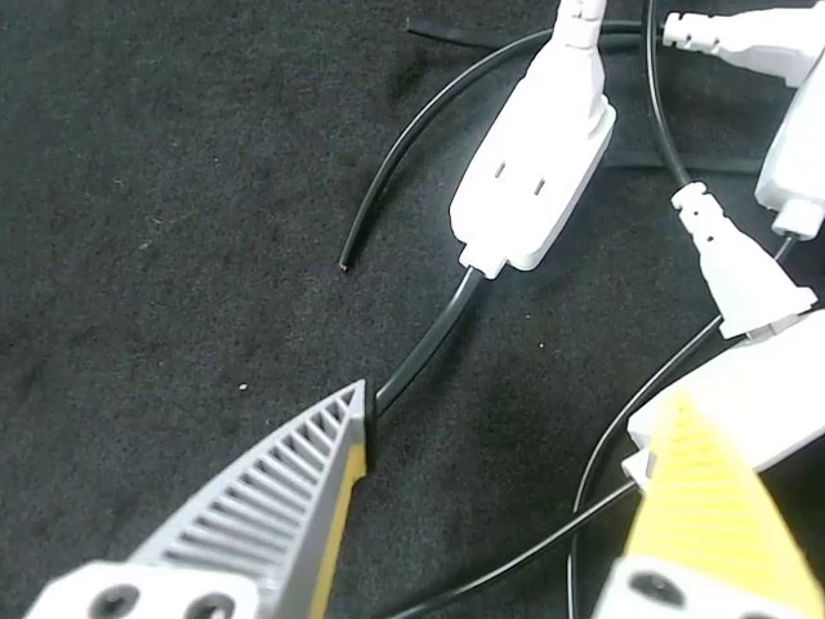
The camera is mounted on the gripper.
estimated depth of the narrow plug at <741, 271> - 142 mm.
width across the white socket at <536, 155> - 30 mm.
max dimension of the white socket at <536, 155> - 62 mm.
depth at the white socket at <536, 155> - 160 mm.
